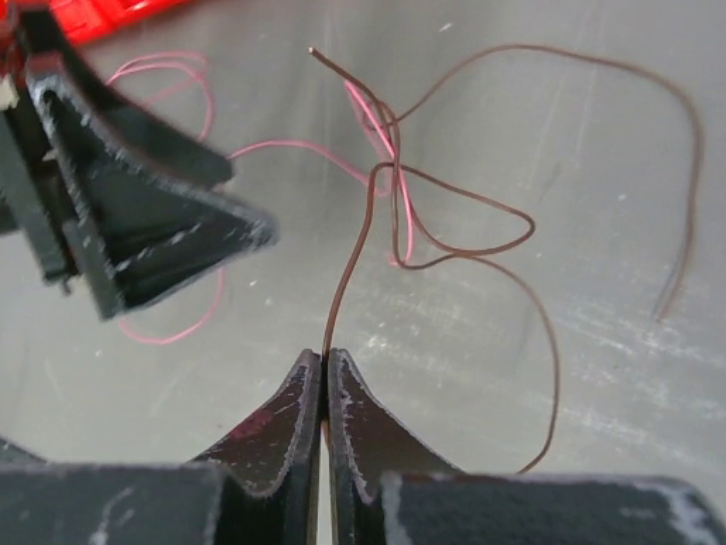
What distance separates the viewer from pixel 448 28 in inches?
12.92

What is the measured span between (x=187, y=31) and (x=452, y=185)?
0.694 feet

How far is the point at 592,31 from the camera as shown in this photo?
1.008 ft

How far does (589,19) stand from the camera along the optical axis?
307mm

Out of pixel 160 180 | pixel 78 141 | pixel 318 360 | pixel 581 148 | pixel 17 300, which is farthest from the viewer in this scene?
pixel 17 300

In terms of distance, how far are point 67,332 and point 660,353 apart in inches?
15.98

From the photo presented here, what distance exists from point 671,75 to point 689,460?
0.677 ft

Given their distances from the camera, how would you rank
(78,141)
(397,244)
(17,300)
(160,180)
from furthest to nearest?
1. (17,300)
2. (397,244)
3. (160,180)
4. (78,141)

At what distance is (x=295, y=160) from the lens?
1.173 ft

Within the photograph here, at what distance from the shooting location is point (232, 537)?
0.033 m

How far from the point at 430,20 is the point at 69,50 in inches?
7.79

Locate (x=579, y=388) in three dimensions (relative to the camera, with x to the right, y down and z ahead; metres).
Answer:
(0.122, 0.066, 0.316)

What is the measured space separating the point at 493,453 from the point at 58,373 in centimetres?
33.0

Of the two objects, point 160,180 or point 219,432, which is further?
point 219,432

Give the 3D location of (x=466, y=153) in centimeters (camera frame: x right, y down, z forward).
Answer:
(6.0, -7.0, 32.8)

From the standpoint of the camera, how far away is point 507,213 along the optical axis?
323 mm

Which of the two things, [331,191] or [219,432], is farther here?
[219,432]

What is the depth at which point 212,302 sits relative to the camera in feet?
1.243

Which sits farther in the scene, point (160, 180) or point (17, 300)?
point (17, 300)

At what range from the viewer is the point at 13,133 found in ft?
0.623

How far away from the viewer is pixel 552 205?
0.316m

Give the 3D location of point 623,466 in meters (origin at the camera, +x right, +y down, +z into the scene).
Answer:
(0.146, 0.109, 0.311)

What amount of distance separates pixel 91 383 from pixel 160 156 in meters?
0.218
